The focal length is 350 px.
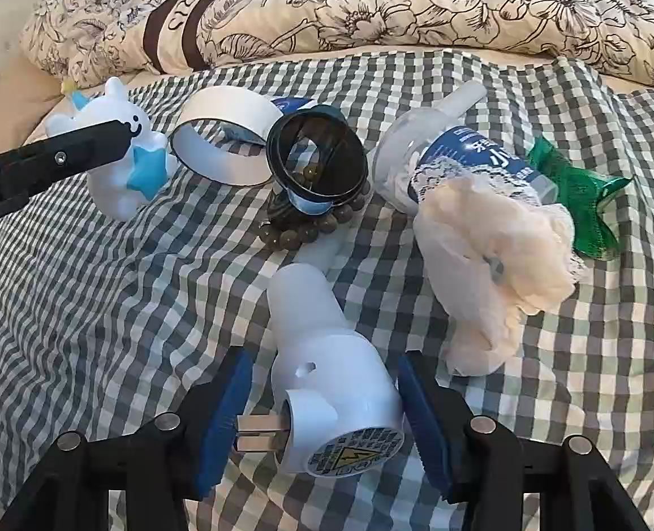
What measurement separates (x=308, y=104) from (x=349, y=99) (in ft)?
0.148

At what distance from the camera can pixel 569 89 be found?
207 millimetres

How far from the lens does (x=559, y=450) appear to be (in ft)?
0.213

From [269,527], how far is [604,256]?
22.0cm

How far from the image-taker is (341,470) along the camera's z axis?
107 mm

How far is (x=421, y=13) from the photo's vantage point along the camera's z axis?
0.276 meters

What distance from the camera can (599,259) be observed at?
0.488 feet

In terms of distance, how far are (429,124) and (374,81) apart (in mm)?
154

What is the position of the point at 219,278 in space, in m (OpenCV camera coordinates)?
(-0.064, 0.008, 0.203)

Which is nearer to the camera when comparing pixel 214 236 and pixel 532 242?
pixel 532 242

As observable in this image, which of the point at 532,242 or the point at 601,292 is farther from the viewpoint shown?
the point at 601,292

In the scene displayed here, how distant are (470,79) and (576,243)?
7.13 inches

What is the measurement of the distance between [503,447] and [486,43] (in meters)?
0.364

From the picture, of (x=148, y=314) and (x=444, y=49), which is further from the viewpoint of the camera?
(x=444, y=49)

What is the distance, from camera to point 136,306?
0.203 metres

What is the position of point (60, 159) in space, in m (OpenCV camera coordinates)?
(-0.103, -0.041, 0.102)

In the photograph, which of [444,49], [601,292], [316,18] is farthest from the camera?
[316,18]

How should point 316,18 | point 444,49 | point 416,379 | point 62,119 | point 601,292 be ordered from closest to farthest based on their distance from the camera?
1. point 416,379
2. point 62,119
3. point 601,292
4. point 444,49
5. point 316,18

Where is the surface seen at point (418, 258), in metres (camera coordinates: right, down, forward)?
(0.050, -0.004, 0.186)

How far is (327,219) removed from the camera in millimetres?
195

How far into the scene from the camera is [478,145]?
0.495ft

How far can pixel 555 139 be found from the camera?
21.0 cm

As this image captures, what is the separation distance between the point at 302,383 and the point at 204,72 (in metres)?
0.427
